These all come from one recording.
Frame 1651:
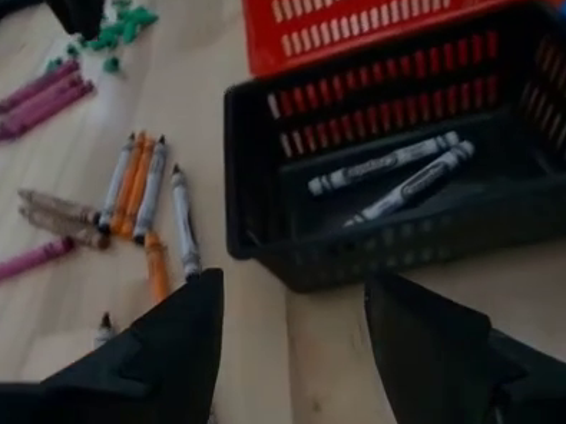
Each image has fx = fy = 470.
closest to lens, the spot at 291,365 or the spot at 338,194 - the spot at 291,365
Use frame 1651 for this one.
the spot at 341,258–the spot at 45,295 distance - 17.5 centimetres
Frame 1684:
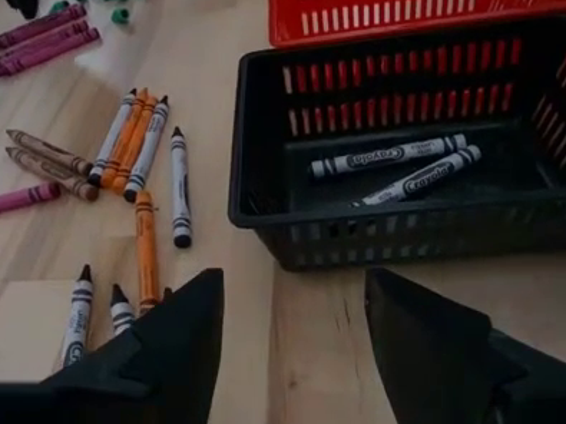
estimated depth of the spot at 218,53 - 34.5 centimetres
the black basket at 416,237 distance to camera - 17.9 centimetres
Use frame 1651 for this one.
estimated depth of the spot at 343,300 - 20.4 centimetres
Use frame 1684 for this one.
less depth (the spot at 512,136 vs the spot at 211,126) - the spot at 512,136
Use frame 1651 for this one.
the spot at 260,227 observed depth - 19.9 centimetres
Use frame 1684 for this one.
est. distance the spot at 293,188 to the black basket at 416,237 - 8.0 centimetres
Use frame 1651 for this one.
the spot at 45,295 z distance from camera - 25.3 centimetres
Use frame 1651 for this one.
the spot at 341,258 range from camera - 18.0 centimetres
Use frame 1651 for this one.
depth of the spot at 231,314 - 21.4 centimetres
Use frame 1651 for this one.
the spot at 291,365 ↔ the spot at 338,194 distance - 9.3 centimetres
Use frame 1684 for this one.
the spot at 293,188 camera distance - 24.1 centimetres
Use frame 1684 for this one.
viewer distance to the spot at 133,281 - 21.6 centimetres
